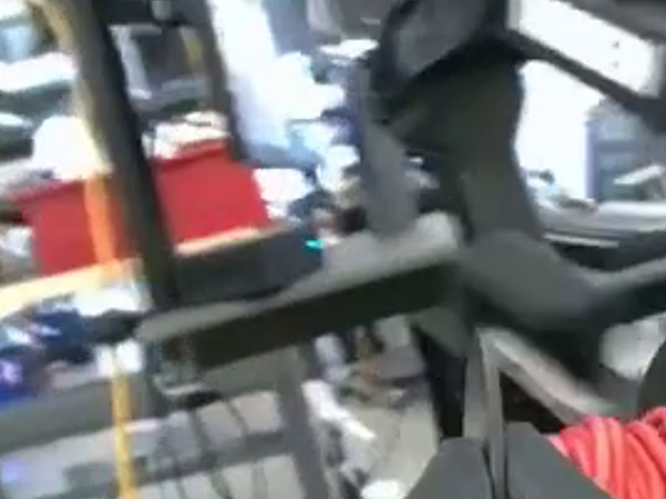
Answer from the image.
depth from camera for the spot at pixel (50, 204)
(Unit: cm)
186.1 cm

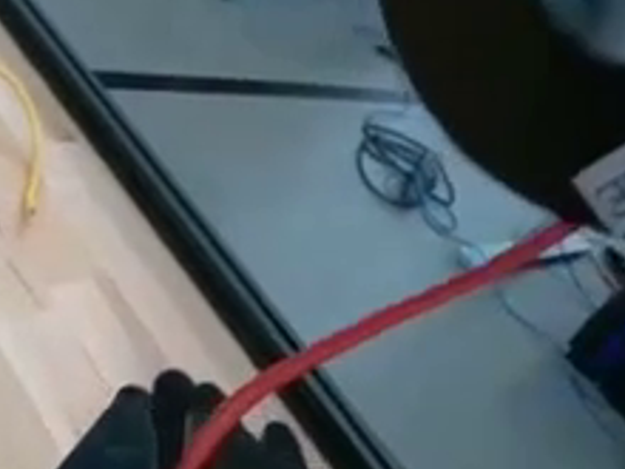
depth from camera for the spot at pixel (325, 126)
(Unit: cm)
271.8 cm

